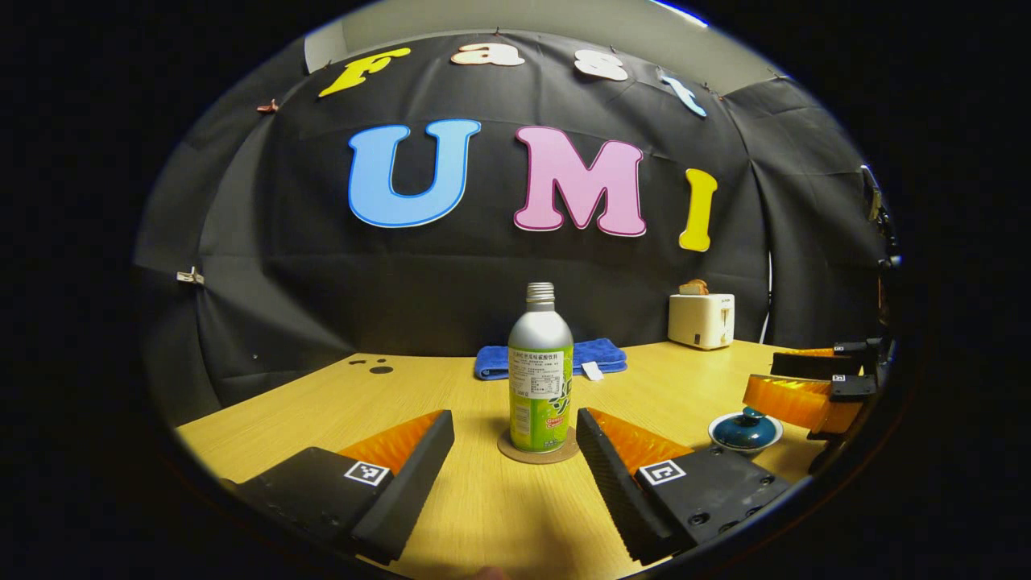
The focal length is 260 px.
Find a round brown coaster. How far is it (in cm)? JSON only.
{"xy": [556, 456], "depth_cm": 22.3}
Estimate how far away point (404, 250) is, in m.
0.55
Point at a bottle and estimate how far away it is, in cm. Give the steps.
Location: (538, 337)
Opposite edges: (508, 367), (572, 367)
Size in the image = 572 - 508 = 64 px
Real size: about 5.9 cm
Distance from the camera = focal length * real size / size in the image = 260 * 5.9 / 64 = 24.0 cm
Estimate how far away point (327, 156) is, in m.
0.49
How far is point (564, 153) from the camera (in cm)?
53.1
